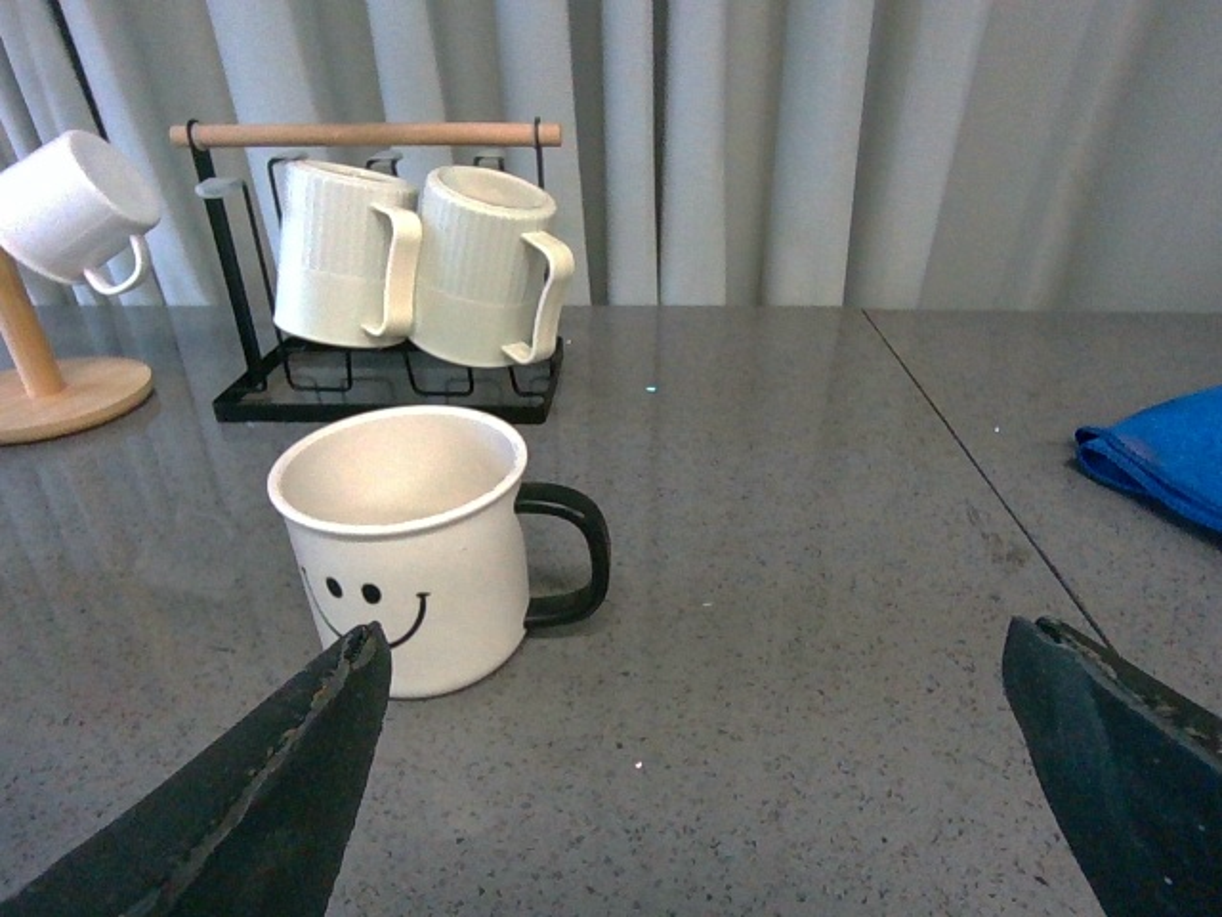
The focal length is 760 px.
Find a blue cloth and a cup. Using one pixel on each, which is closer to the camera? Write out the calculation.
Blue cloth: pixel (1165, 453), depth ≈ 41.0 cm
Cup: pixel (403, 539), depth ≈ 25.4 cm
Comparison: 25.4 < 41.0
Closer: cup
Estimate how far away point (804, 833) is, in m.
0.247
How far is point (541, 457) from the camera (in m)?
0.464
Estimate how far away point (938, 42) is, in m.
0.601
